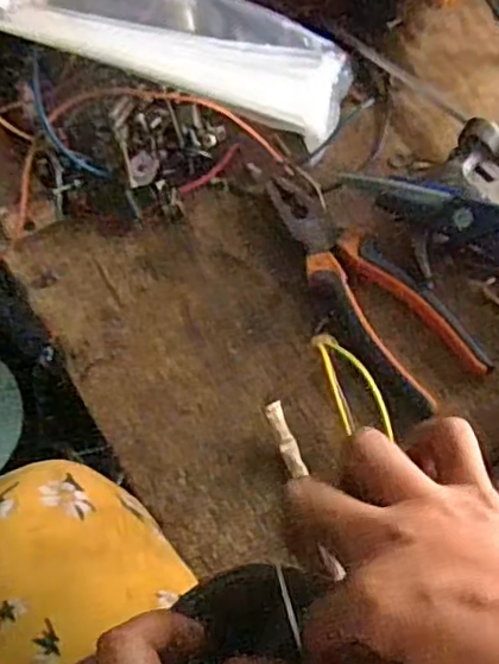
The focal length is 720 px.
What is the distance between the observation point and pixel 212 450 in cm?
44.0

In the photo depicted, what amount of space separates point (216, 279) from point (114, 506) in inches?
6.71

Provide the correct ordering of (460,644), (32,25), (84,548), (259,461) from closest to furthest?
(460,644)
(84,548)
(259,461)
(32,25)

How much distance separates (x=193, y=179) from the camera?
0.532m

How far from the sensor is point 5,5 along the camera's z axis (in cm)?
48.9

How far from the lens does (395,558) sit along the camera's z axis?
0.243 m

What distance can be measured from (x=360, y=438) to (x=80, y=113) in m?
0.319

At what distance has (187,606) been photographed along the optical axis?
323 mm

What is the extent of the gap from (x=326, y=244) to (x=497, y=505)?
0.251 meters

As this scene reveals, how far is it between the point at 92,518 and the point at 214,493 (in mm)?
78

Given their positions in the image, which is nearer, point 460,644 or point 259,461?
point 460,644

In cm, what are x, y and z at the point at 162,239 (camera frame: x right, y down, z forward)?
(-5.8, -6.0, 51.1)

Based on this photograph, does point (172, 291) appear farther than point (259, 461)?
Yes

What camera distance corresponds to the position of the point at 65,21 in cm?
49.4

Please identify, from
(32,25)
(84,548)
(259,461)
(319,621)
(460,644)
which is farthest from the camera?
(32,25)

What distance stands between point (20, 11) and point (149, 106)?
9.1cm

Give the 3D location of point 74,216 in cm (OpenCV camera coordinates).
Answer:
(-11.8, -7.5, 52.3)

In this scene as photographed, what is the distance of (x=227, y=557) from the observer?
0.413 metres

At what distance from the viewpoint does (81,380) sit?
0.471 m

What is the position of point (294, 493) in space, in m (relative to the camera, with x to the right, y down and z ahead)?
(0.017, 0.064, 0.277)

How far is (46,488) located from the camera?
387 millimetres

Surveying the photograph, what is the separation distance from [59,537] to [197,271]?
206 mm

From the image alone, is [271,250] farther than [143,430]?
Yes
